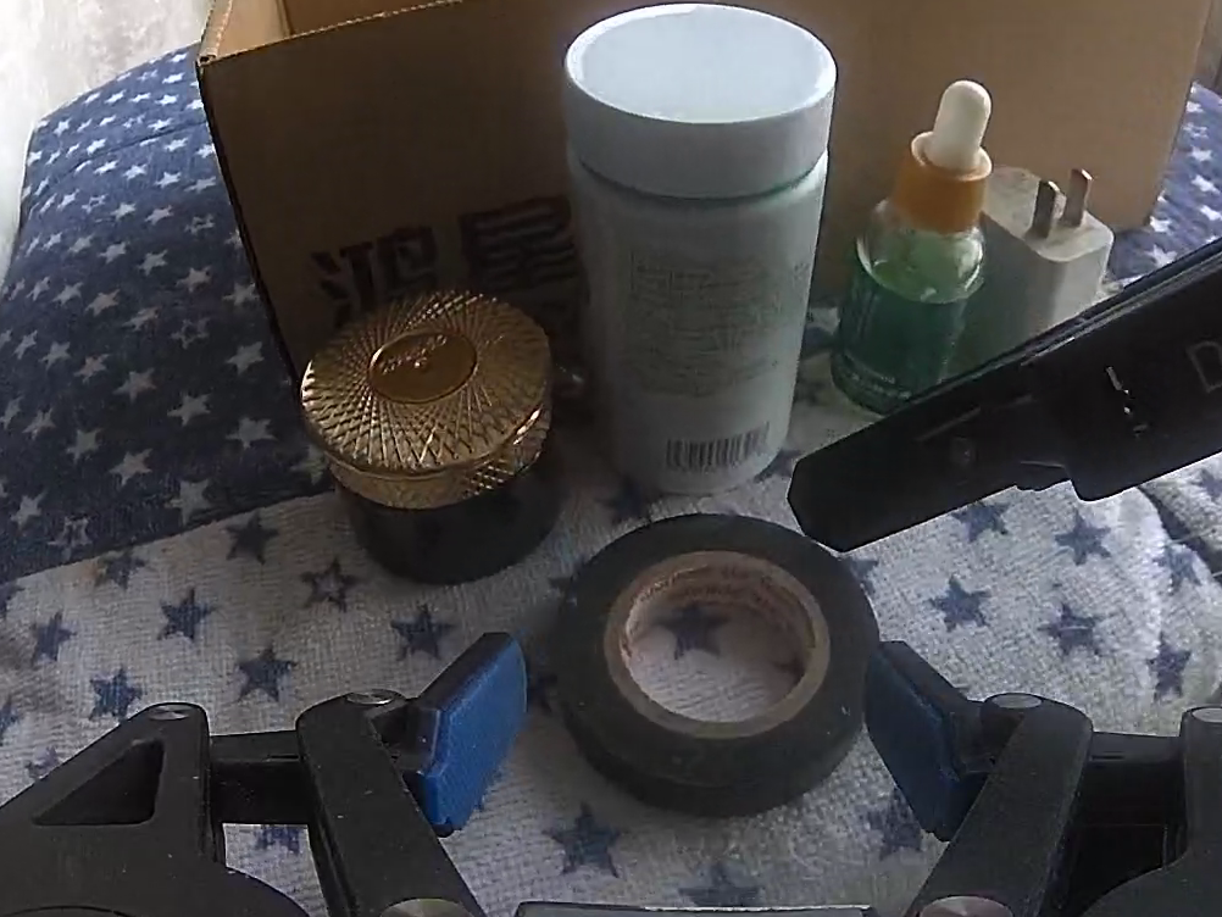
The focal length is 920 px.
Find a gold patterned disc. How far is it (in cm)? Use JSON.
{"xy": [426, 401], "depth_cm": 18.6}
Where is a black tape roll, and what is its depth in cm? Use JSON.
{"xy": [670, 759], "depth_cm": 16.1}
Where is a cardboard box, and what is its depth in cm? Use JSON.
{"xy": [385, 43], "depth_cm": 17.8}
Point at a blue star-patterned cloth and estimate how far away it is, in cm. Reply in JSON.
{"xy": [134, 533], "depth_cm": 21.2}
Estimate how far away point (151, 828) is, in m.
0.064
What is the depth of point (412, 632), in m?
0.196
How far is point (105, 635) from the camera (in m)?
0.185
